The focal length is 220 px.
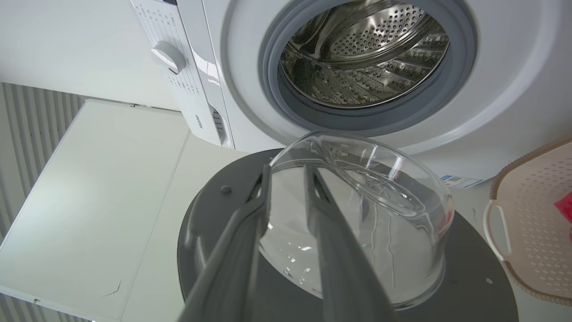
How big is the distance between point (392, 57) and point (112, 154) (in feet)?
4.642

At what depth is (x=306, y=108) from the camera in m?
0.510

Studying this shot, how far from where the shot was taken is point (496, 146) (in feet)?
1.471

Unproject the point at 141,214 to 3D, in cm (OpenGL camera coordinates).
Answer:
(-69.6, -27.5, -107.4)

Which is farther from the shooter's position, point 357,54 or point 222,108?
point 357,54

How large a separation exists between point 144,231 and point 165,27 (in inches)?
39.94

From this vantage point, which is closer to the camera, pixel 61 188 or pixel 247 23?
pixel 247 23

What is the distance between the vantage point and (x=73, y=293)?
3.011 feet

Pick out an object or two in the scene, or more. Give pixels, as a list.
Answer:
- bowl (380,201)

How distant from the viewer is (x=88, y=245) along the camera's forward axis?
3.285 feet

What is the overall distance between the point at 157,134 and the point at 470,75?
140.0cm

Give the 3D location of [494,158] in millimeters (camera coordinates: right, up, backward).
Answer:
(489, 0, -490)

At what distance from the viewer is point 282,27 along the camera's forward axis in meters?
0.316

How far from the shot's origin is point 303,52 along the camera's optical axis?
707 millimetres

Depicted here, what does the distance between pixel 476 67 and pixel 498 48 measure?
0.121 feet

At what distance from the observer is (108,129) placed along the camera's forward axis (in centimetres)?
128.7

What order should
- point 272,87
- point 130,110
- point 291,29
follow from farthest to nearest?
point 130,110, point 272,87, point 291,29

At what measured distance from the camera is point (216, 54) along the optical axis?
360 millimetres
